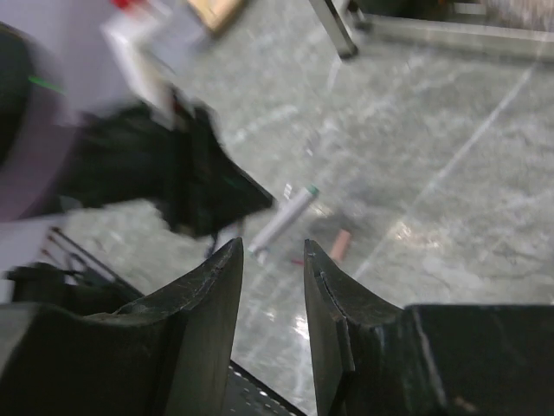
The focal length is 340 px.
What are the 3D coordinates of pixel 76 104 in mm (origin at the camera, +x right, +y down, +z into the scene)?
(-421, -207, 684)

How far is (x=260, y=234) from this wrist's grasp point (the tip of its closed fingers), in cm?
26.2

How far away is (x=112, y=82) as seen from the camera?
728 mm

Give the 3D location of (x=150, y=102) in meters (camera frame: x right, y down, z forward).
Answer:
(-0.088, -0.068, 0.223)

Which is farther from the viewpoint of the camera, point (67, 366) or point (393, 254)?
point (393, 254)

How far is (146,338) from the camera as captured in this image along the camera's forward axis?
0.173 feet

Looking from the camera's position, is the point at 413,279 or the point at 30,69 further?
the point at 413,279

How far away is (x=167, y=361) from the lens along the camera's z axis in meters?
0.06

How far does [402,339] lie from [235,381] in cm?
38.3

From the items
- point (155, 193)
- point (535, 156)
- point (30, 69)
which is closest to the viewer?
point (30, 69)

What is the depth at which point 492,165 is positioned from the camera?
0.966 feet

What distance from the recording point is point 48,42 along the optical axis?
628mm

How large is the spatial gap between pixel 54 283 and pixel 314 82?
423 millimetres

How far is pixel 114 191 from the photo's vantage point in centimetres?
22.4

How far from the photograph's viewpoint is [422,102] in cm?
34.6

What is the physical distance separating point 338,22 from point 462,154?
0.19 meters

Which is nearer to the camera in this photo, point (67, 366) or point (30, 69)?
point (67, 366)

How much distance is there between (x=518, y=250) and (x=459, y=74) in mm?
179

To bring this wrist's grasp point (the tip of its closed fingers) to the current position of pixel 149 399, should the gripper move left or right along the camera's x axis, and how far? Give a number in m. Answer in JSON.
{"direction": "left", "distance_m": 0.019}

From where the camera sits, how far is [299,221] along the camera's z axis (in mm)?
386

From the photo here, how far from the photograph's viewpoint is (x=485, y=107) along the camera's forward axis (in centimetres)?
31.2

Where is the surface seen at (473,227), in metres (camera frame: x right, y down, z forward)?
(0.162, 0.018, 0.289)

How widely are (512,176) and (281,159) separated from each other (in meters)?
0.24

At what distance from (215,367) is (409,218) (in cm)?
26.3

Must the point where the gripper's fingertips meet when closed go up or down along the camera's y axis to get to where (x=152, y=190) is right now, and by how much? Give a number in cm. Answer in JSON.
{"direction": "up", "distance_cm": 3.0}

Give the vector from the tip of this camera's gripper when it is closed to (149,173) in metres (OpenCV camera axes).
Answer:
(-0.086, -0.041, 0.082)

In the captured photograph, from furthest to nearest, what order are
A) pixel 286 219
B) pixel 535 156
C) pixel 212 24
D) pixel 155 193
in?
pixel 212 24, pixel 286 219, pixel 535 156, pixel 155 193
